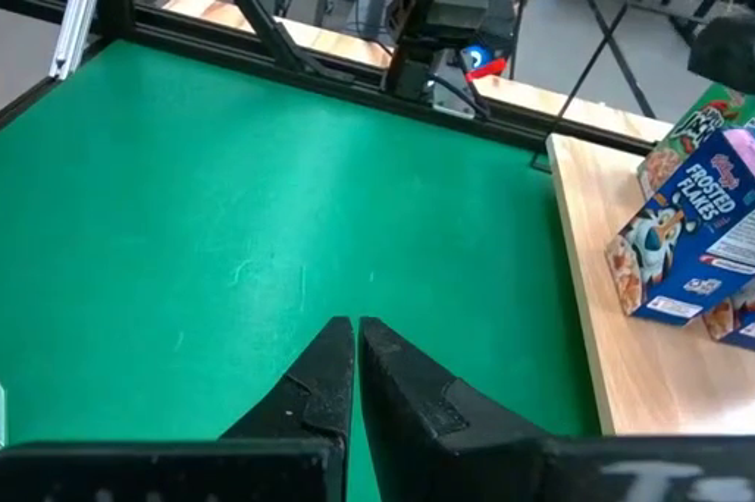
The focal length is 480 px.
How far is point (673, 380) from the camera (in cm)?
31.4
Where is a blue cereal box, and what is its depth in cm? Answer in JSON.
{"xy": [708, 232], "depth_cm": 29.2}
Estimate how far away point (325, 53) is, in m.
0.604
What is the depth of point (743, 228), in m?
0.274
